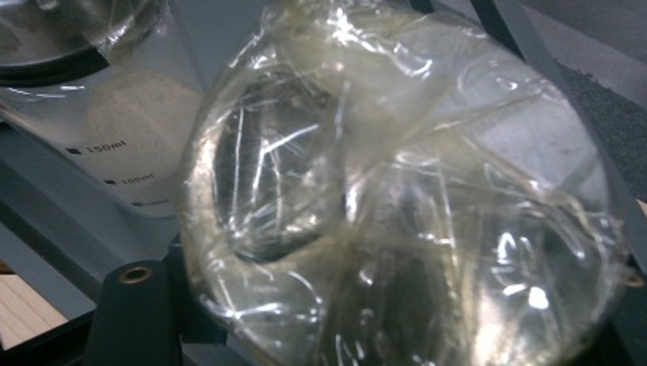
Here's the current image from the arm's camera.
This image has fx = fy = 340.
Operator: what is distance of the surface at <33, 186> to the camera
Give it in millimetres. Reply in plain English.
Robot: 165 mm or so.
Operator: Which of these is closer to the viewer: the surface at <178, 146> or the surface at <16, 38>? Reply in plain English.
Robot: The surface at <16, 38> sits closer.
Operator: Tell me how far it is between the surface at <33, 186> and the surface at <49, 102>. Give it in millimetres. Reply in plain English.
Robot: Looks like 100 mm.
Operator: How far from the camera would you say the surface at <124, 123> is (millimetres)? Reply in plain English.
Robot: About 107 mm from the camera.
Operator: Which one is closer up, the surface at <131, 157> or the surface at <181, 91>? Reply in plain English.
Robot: I'd say the surface at <181, 91>.
